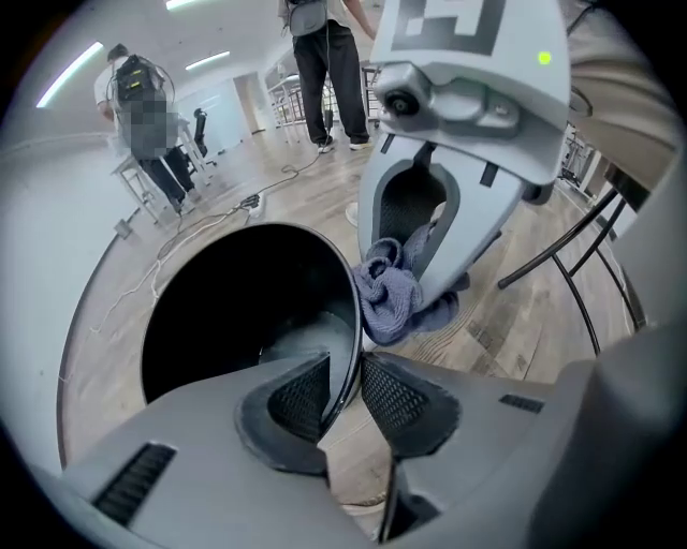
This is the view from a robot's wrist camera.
Estimate how far pixel [449, 177] lies from pixel [429, 383] in the physical scene. Give it in inches. A rough figure will do.
Answer: 5
What is the distance between pixel [388, 262] and pixel [291, 190], measured point to point (inches)? A rough figure will do.
Answer: 34
Which of pixel [449, 177] and pixel [429, 383] is at the greater distance from the camera?
Answer: pixel [449, 177]
quick q: pixel [308, 182] under 20 in from the cam? Return a boolean.
Answer: False
Looking at this photo, what's the depth of pixel [468, 207] (inches)? A rough figure will do.
Answer: 3
